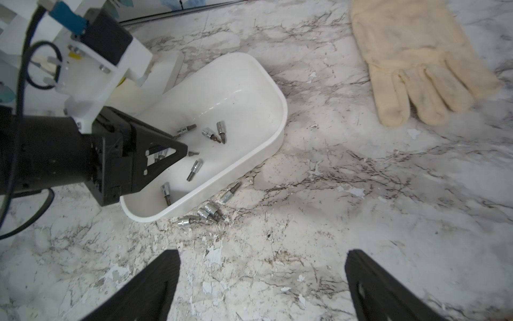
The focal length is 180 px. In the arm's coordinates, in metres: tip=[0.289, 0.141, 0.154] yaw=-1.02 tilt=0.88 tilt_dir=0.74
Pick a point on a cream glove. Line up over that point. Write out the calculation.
Cream glove: at (414, 45)
Where the gripper would land: (284, 249)
Offset right in the picture ≈ 0.205 m
Offset up in the picture ≈ 0.259 m
Picture right, in the arm's axes = (cos(yaw), sin(yaw)) = (cos(-1.02), sin(-1.02)) = (0.523, -0.852)
Picture up, in the arm's axes = (-sin(yaw), cos(yaw)) = (0.852, 0.523)
Move = offset right × picture right + offset up × picture up = 0.205 × (0.523, -0.852) + 0.259 × (0.852, 0.523) = (0.328, -0.039) m
Target = tip + move = (0.289, 0.141) + (0.328, -0.039) = (0.617, 0.102) m
Distance to move = √(0.328² + (-0.039)²) = 0.330 m
Lined up already (within 0.02 m)? 0.330 ≥ 0.02, so no
